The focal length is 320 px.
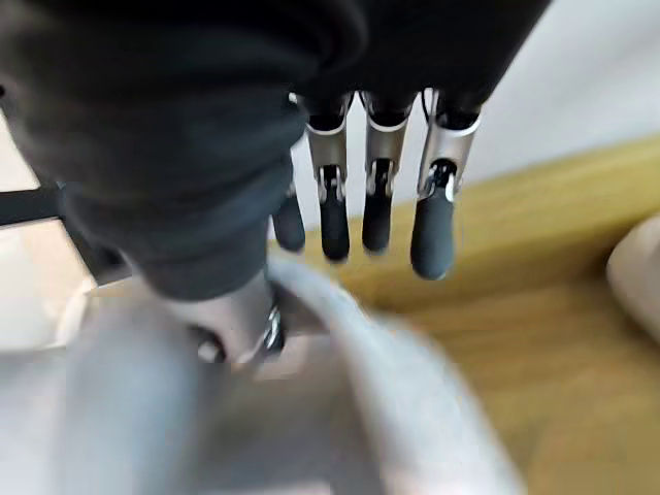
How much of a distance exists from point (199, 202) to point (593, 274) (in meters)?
0.19

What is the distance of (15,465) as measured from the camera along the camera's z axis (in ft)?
0.33

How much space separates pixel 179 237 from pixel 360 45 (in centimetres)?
5.3

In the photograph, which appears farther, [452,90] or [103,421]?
[103,421]

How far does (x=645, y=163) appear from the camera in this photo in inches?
6.24

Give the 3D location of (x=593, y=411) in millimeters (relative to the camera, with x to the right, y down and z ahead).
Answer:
(81, 44, 93)

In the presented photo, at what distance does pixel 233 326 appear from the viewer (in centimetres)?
11.7

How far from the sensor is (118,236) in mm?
68

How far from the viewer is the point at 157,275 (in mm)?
81

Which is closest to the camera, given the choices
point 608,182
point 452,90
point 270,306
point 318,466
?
point 452,90

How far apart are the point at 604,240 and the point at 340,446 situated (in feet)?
0.54

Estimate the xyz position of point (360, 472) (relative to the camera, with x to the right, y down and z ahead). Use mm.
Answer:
(12, 59, 90)

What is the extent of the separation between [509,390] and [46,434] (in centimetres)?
17.6

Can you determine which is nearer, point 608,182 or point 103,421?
point 103,421

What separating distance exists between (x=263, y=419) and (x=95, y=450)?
7.1cm

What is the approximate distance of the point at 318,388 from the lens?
0.12 meters

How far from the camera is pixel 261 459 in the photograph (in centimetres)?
10.1

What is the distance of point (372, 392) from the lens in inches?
4.18

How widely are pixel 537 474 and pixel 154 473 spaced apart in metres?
0.12

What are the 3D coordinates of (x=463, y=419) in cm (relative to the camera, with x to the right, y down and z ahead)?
(4.5, 4.9, 9.9)

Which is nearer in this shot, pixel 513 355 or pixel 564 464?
pixel 564 464

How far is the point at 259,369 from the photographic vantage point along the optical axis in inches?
5.16

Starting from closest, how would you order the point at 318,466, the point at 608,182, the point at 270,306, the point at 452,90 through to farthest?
the point at 452,90 → the point at 318,466 → the point at 270,306 → the point at 608,182
